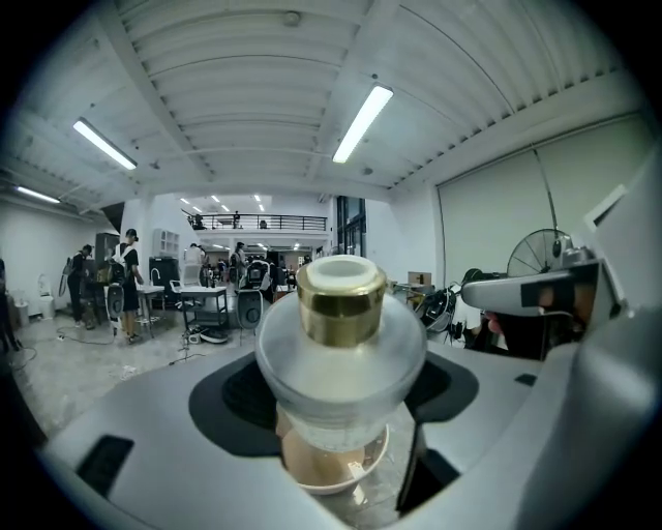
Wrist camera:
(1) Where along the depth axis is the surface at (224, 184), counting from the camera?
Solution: The range from the camera to the surface at (224, 184) is 2.38 m.
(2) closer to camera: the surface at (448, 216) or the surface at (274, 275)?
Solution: When the surface at (448, 216) and the surface at (274, 275) are compared by distance to the camera, the closer is the surface at (274, 275).
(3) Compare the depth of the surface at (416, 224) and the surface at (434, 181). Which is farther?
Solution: Of the surface at (416, 224) and the surface at (434, 181), the one sitting further away is the surface at (416, 224).
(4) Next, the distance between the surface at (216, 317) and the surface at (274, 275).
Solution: The distance from the surface at (216, 317) to the surface at (274, 275) is 1.46 m.
